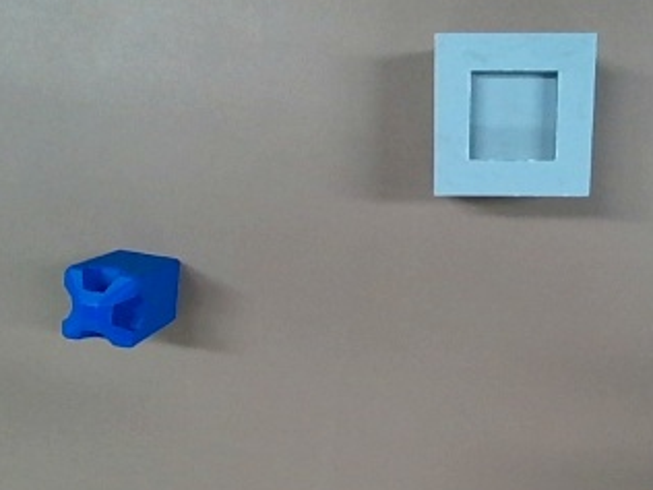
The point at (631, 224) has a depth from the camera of 52.6 centimetres.
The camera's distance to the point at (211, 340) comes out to 57.4 centimetres.
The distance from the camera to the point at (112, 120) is 56.7 centimetres.
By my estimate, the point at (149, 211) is 57.0 centimetres from the camera.
